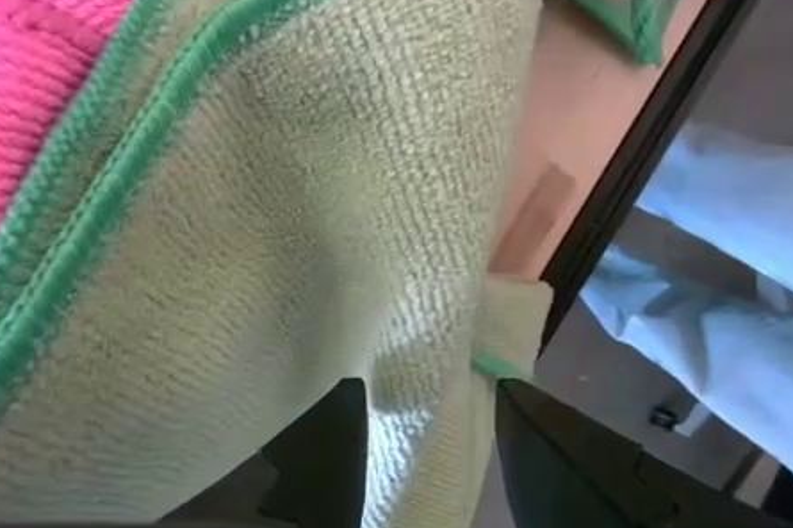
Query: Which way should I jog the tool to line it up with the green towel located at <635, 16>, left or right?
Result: Right.
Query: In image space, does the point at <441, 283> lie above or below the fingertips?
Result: Above.
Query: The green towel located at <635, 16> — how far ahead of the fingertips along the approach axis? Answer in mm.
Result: 107 mm.
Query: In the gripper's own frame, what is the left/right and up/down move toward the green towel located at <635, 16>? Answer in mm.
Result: Right: 71 mm, then up: 79 mm.
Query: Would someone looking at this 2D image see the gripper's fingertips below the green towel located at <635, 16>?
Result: Yes.
